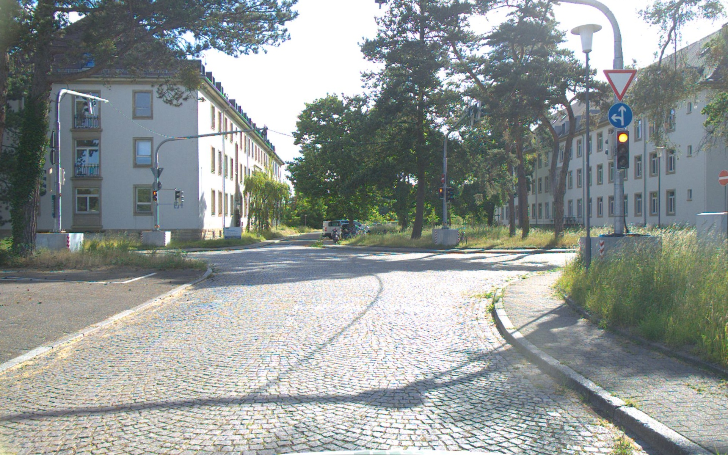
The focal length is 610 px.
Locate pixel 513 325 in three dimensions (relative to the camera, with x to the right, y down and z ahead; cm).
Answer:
(209, 142, 893)

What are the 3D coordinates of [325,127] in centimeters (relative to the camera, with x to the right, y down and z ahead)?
(-404, -842, 5600)

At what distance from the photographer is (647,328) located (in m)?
7.35

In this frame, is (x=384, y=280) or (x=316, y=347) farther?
(x=384, y=280)

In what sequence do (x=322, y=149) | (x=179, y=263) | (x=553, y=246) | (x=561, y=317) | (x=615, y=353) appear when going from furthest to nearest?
(x=322, y=149)
(x=553, y=246)
(x=179, y=263)
(x=561, y=317)
(x=615, y=353)

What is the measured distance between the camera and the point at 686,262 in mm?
8242

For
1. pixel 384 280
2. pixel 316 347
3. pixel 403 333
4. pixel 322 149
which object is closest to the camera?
pixel 316 347

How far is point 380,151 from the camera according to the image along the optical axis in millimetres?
44139

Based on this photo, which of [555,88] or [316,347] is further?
[555,88]

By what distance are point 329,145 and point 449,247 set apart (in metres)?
21.7

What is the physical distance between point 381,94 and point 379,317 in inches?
1283

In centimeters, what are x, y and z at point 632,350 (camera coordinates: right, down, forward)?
(300, 138, 699)

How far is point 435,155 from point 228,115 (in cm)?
2510

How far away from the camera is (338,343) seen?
7879mm

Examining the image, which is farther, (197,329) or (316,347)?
(197,329)

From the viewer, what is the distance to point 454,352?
7.58 meters

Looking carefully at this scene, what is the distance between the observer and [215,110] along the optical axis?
5332 centimetres

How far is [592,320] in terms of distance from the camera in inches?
350

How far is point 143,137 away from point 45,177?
26999mm

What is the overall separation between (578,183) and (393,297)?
2673 inches

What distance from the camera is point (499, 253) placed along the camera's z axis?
30.1m

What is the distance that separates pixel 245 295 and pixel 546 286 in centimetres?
695

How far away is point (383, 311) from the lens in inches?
423
